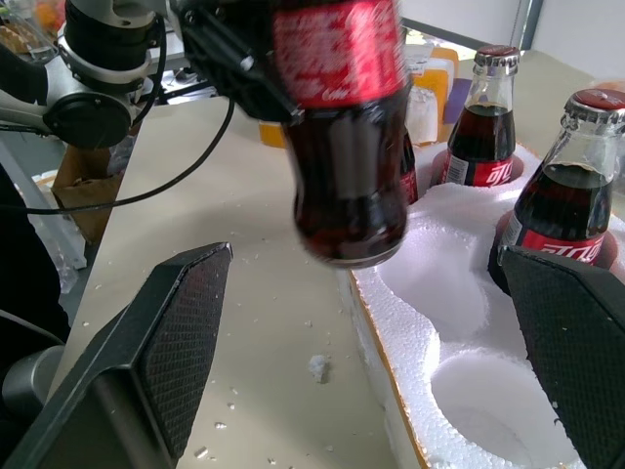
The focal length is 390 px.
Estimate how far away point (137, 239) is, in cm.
43.4
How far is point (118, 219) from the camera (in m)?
0.469
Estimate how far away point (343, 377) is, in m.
0.282
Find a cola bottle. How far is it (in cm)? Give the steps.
Location: (480, 147)
Edge pixels: (474, 185), (494, 46)
Apparent size = √((494 − 474)² + (185 − 46)²) = 140 px
Physical size ≈ 9.6 cm
Distance = focal length × physical size / apparent size = 390 × 9.6 / 140 = 26.7 cm
